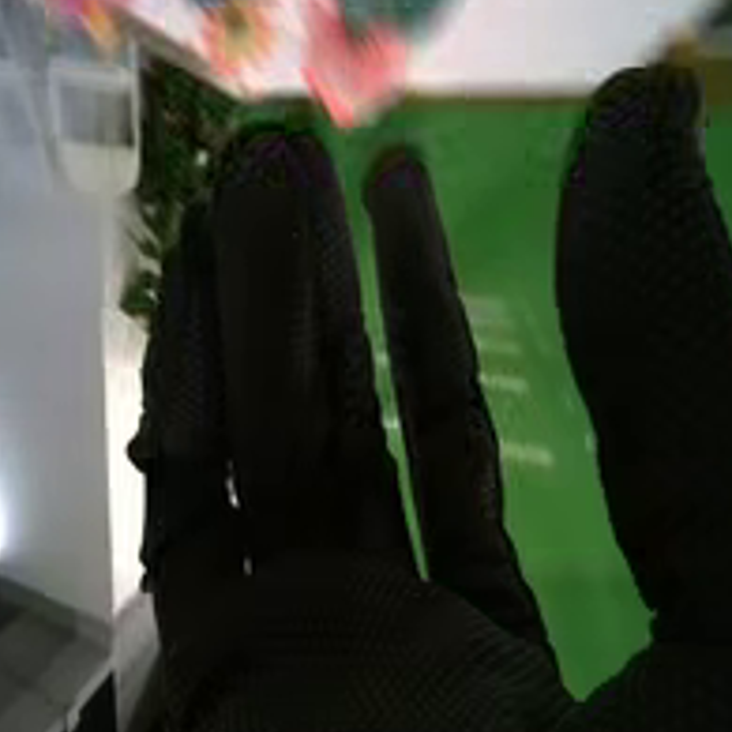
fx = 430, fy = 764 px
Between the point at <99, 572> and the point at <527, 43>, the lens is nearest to the point at <527, 43>.
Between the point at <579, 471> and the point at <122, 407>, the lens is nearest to the point at <579, 471>.
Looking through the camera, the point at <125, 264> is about 2.7 m away.
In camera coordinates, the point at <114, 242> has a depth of 2.6 m.
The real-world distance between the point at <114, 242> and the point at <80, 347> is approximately 0.4 m.
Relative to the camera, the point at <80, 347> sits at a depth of 2.6 m.
